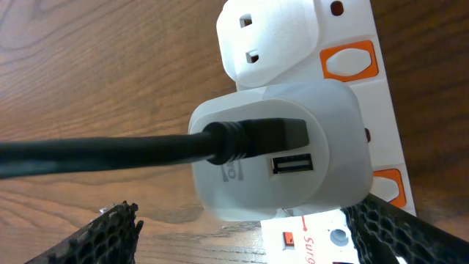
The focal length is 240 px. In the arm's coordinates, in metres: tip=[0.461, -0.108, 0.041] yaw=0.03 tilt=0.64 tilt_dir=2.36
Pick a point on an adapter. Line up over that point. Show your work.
Adapter: pixel (310, 179)
Spot straight below the gripper: (231, 218)
Gap right in the image ~ 0.032 m
Gap up in the image ~ 0.020 m
Image right, in the arm's axes = (cos(yaw), sin(yaw)) = (cos(0.03), sin(0.03)) = (1.000, 0.030)
Image up, in the arm's axes = (-sin(yaw), cos(yaw)) = (-0.030, 1.000)
Move = gap right * image right + gap up * image up = 0.032 * (1.000, 0.030) + 0.020 * (-0.030, 1.000) = (0.031, 0.021) m
New position = tip + move = (0.461, -0.108) + (0.031, 0.021) = (0.492, -0.087) m
Length of the move = sqrt(0.031**2 + 0.021**2) = 0.037 m
Already lined up (within 0.02 m)? 0.037 >= 0.02, so no
